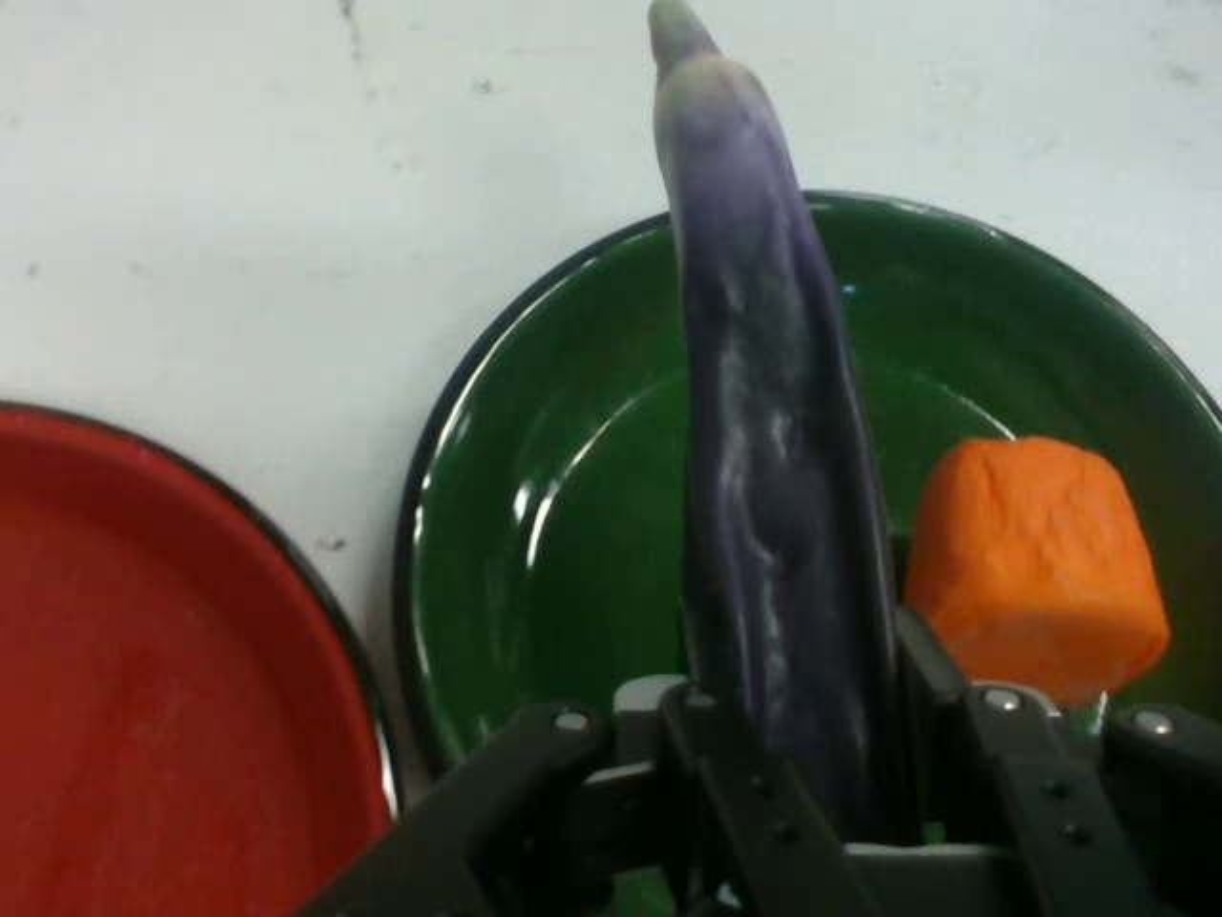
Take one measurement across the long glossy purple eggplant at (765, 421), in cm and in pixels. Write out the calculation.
Real size ≈ 2.5 cm
Opposite edges: (690, 429), (861, 413)
Size in the image = sqrt((861 - 690)^2 + (429 - 413)^2) = 172 px
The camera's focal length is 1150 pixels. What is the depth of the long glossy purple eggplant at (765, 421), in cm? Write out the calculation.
Distance = focal length * real size / size in the image = 1150 * 2.5 / 172 = 16.7 cm
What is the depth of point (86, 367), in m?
0.329
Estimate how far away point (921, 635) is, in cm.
16.1
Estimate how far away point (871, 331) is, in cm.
33.2
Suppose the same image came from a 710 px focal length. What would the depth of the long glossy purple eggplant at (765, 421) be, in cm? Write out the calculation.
Distance = focal length * real size / size in the image = 710 * 2.5 / 172 = 10.3 cm
